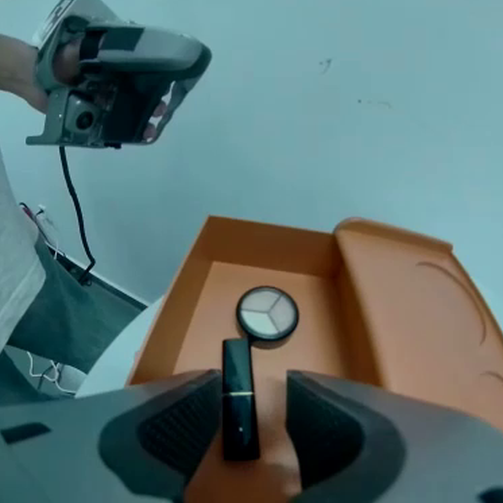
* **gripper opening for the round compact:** 4.9cm
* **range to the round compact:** 15.7cm
